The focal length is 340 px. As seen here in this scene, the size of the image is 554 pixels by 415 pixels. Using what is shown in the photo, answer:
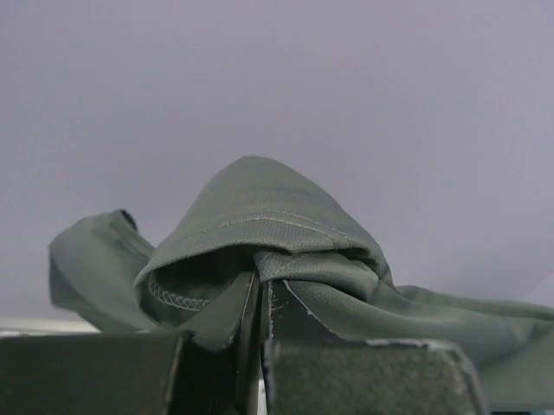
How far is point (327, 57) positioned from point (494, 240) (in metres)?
0.492

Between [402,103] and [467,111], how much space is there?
0.097 m

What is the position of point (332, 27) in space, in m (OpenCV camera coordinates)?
(0.052, -0.191, 0.348)

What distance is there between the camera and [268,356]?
3.2 centimetres

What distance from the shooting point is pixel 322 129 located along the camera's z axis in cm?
42.4

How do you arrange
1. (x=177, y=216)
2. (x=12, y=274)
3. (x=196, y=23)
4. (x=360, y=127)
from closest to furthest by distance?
1. (x=196, y=23)
2. (x=360, y=127)
3. (x=177, y=216)
4. (x=12, y=274)

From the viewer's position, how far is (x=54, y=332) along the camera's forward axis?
22.81 inches

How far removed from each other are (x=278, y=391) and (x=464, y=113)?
1.618ft

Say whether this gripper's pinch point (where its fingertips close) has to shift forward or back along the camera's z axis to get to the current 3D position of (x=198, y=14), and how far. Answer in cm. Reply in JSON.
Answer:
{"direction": "forward", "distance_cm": 17.9}

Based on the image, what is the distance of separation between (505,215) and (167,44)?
0.593m

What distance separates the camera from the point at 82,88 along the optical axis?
35.5 cm

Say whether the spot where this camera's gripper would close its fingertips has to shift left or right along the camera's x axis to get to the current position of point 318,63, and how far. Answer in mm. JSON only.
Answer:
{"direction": "right", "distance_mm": 48}

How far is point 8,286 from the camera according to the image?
52.7cm

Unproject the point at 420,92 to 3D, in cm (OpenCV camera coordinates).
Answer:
(16.8, -14.4, 40.9)

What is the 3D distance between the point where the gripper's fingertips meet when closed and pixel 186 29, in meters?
0.289

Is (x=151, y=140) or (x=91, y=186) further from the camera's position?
(x=91, y=186)

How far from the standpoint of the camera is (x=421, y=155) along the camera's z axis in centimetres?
47.1

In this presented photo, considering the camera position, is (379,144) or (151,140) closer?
(151,140)

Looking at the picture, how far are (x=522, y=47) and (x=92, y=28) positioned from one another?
470 mm

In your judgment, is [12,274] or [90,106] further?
[12,274]

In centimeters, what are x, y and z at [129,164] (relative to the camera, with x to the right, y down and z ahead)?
(-19.1, -5.7, 41.9)

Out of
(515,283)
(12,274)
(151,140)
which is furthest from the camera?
(515,283)

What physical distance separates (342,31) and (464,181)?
0.307 meters

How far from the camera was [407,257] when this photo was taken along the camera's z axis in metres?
0.620

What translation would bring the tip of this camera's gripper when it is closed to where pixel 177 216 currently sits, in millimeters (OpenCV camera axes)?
(-143, -15, 333)

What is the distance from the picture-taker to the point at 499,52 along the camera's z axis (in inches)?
15.38

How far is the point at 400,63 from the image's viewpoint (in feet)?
1.255
